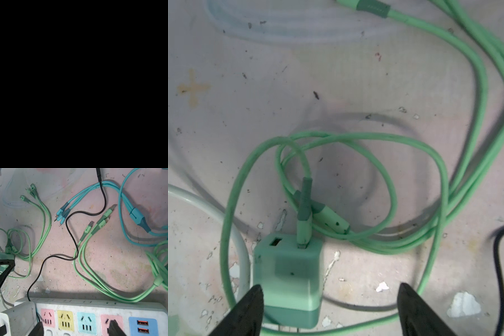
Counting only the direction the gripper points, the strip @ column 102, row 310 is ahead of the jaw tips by 6.7 cm.
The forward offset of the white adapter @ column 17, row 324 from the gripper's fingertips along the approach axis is 7.2 cm.
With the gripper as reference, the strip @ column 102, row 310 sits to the right.
